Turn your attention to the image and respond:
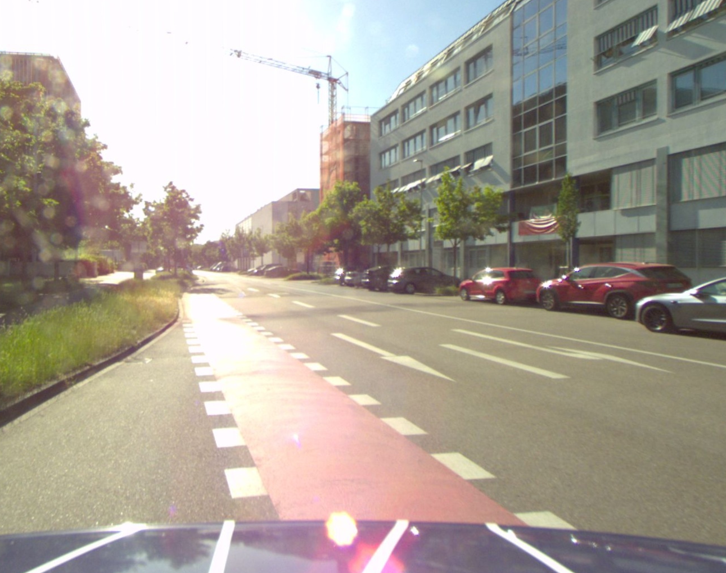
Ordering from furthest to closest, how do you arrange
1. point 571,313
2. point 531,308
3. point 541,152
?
point 541,152, point 531,308, point 571,313

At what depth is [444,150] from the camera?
45.5 metres

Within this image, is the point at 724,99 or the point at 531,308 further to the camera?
the point at 724,99

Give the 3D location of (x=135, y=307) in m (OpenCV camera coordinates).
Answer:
(-6.62, 0.64, 13.75)

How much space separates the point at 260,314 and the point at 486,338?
7.66 m

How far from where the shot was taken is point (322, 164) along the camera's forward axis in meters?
72.5

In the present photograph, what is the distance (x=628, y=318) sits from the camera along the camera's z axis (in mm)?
17334

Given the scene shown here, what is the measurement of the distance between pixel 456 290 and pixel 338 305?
8.95m

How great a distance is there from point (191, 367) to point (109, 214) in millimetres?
23603

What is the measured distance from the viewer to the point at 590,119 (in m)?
31.7

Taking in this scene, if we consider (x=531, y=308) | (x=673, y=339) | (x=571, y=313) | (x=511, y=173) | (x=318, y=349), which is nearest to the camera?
(x=318, y=349)

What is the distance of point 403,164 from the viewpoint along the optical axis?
52.4 metres

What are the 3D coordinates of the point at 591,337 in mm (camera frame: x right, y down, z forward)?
(4770, 1120, 13267)

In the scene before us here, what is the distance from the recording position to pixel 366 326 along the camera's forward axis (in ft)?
47.1

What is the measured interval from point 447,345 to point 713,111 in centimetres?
2103

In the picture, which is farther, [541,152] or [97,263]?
[97,263]

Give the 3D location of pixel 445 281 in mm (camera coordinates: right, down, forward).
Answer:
(4005, -291, 30334)

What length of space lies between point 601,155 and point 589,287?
15478mm

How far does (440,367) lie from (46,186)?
2002 cm

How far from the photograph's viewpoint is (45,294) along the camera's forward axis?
20265 millimetres

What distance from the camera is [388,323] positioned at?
15.1 metres

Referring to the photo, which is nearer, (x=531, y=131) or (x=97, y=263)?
(x=531, y=131)

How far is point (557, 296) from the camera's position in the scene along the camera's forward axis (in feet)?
64.6
